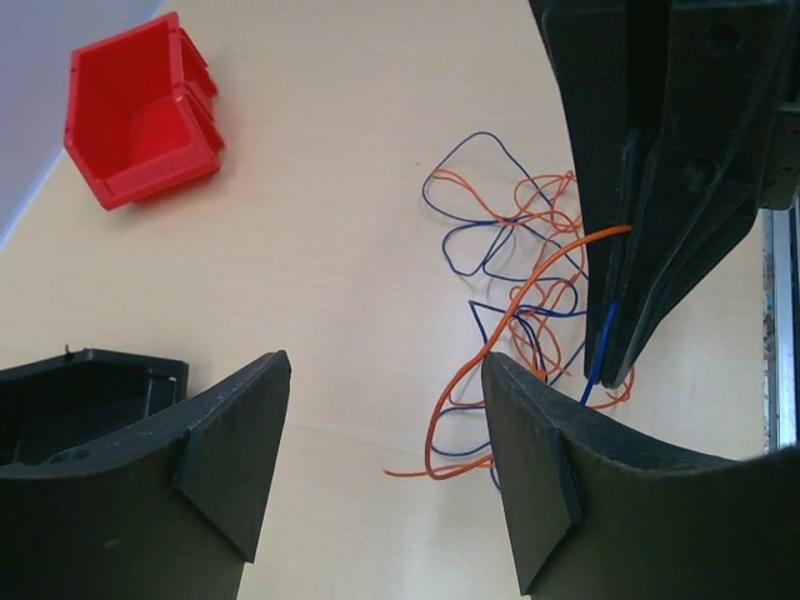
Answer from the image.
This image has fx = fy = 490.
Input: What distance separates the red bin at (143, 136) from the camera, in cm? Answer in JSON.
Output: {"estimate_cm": 53}
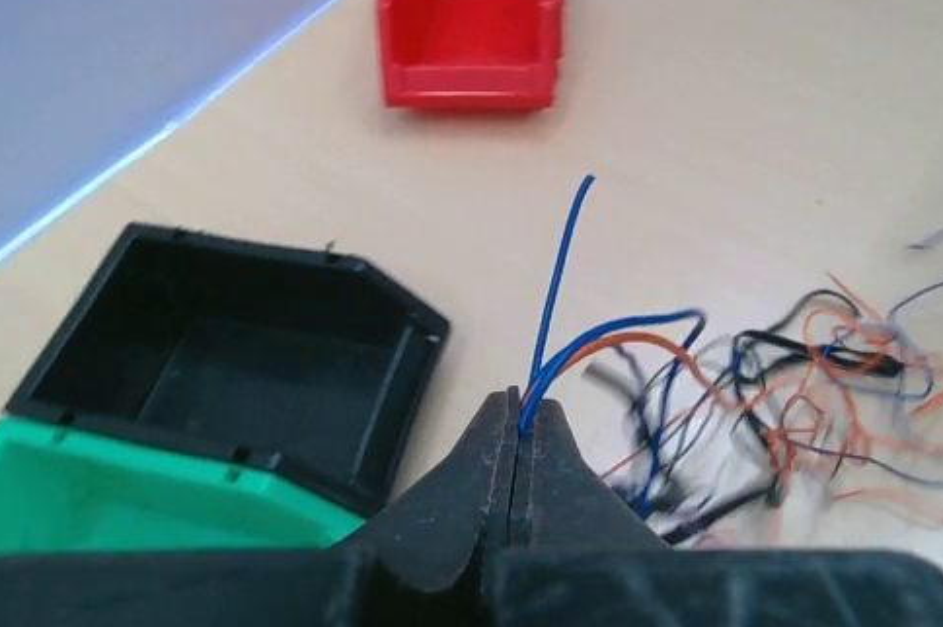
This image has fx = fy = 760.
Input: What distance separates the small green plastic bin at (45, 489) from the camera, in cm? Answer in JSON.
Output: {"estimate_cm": 37}
